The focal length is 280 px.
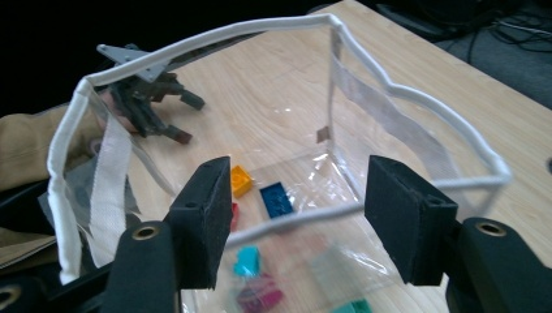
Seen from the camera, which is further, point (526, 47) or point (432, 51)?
point (526, 47)

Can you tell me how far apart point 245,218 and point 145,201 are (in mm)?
148

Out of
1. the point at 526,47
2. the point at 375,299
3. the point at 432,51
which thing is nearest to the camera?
the point at 375,299

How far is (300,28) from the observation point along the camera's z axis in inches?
9.73

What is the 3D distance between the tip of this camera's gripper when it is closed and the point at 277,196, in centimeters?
26.0

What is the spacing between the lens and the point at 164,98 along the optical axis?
0.525 metres

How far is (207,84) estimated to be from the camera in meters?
0.539

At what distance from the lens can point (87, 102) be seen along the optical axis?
0.229 m

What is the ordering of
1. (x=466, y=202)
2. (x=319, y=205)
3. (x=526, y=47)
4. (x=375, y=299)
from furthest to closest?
(x=526, y=47), (x=319, y=205), (x=375, y=299), (x=466, y=202)

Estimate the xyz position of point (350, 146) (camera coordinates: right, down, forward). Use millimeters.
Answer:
(112, -15, 421)

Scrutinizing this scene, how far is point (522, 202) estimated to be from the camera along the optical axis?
347mm

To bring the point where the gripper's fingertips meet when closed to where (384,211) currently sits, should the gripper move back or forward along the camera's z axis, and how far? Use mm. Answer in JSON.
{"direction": "back", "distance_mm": 25}

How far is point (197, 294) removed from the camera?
320 mm

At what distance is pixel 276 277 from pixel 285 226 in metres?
0.208

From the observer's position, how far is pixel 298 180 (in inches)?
15.55

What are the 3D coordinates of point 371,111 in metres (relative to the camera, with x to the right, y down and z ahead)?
(0.087, -0.041, 0.256)

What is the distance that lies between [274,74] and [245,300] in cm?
39.0

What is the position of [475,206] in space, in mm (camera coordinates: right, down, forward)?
(124, 31, 174)

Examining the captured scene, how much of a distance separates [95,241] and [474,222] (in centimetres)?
22.3

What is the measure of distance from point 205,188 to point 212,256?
18 mm

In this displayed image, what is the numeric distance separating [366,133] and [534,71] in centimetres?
149.0

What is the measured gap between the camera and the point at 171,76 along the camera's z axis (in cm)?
46.5

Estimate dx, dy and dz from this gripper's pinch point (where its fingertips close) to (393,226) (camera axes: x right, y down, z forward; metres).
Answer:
(0.026, 0.014, -0.030)

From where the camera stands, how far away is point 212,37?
25.1 centimetres

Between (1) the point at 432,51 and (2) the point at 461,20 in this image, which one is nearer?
(1) the point at 432,51

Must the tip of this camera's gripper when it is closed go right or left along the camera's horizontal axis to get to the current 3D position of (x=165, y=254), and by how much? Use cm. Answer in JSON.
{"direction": "left", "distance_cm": 3.1}

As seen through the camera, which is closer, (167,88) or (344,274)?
(344,274)
